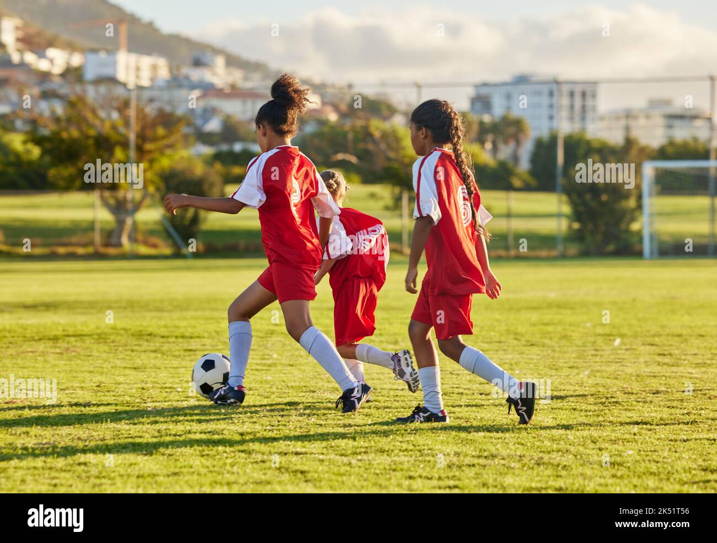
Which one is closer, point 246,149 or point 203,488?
point 203,488

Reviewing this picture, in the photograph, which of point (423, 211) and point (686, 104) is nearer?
point (423, 211)

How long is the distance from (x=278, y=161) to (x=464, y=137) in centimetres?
109

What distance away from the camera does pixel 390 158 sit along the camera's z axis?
2786cm

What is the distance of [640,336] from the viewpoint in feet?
28.1

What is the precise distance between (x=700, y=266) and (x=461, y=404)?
17.6 metres

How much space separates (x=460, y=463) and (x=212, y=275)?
49.4ft

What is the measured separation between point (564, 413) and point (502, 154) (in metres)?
31.4

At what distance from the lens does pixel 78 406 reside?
202 inches

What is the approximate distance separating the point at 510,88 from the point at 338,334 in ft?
83.3

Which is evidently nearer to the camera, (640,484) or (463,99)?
(640,484)

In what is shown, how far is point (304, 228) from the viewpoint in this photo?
4.98m

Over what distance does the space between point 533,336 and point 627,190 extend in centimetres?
1848

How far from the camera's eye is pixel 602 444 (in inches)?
162

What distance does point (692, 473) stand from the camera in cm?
356

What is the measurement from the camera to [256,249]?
2669cm

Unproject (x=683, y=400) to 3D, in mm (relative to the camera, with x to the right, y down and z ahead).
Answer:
(2013, 802, 5262)

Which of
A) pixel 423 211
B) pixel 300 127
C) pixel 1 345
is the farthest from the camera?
pixel 1 345

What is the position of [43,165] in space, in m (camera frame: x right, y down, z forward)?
(-14.68, -4.92, 39.50)

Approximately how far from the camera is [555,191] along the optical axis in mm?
30344

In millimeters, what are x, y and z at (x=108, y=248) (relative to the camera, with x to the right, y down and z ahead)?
(-7865, -721, 26734)

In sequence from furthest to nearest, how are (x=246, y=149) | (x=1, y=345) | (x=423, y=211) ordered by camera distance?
(x=246, y=149)
(x=1, y=345)
(x=423, y=211)

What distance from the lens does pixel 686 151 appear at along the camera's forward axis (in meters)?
31.5
